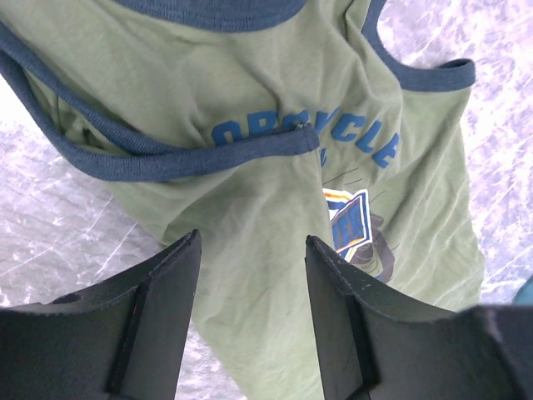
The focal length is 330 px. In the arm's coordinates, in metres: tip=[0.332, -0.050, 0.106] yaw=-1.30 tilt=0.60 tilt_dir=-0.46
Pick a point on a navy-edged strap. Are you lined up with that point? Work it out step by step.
Navy-edged strap: at (454, 75)
Where the gripper would land, going straight down: (211, 185)
Offset right in the picture ≈ 0.184 m
Offset up in the picture ≈ 0.062 m
Picture right, in the arm's axes = (cos(yaw), sin(yaw)) = (cos(-1.30), sin(-1.30)) = (0.267, -0.964)
Picture up, in the arm's axes = (-sin(yaw), cos(yaw)) = (0.964, 0.267)
Move = offset right × picture right + offset up × picture up = 0.184 × (0.267, -0.964) + 0.062 × (0.964, 0.267) = (0.109, -0.161) m
Goal = tip + move = (0.332, -0.050) + (0.109, -0.161) = (0.441, -0.211) m
Length of the move = √(0.109² + (-0.161)²) = 0.194 m
Lined up (within 0.02 m)? 0.194 ≥ 0.02, so no
